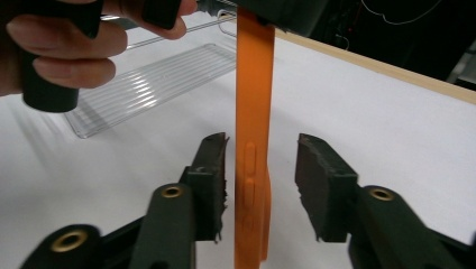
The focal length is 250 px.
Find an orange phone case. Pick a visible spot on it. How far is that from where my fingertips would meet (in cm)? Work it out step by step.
Where the fingertips would meet: pixel (257, 148), depth ≈ 11.2 cm
Orange phone case: pixel (255, 42), depth ≈ 7.1 cm
Forward = object depth - fingertip depth = 7.1 - 11.2 = -4.1 cm
Right of the fingertips ≈ -0.4 cm
Down from the fingertips ≈ -3.4 cm
Distance = sqrt(forward^2 + right^2 + down^2) = sqrt((-4.1)^2 + (-0.4)^2 + (-3.4)^2) = 5.3 cm
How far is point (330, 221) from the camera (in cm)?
7.1
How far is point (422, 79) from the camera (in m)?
0.391
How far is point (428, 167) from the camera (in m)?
0.219
